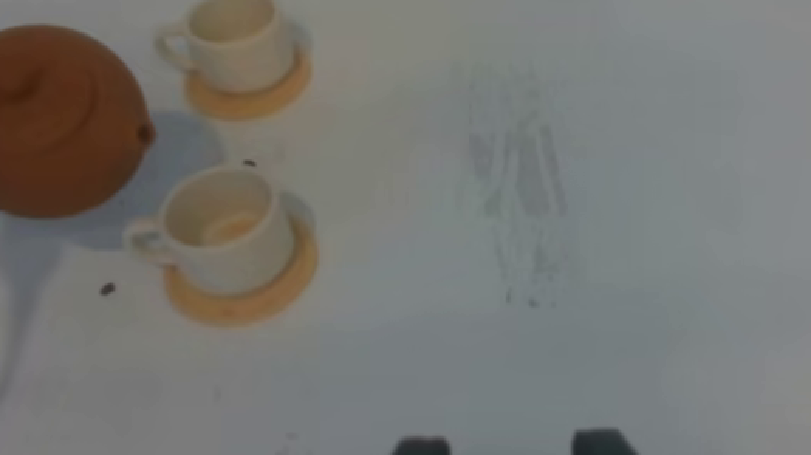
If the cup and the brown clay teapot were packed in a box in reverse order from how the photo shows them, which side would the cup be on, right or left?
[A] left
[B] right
[A]
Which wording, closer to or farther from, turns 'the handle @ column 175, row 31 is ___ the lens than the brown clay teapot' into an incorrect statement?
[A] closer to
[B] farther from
[A]
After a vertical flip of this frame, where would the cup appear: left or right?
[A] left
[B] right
[A]
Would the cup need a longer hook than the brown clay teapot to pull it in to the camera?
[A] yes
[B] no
[A]
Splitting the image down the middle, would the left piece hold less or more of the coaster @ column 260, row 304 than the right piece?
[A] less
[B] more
[B]
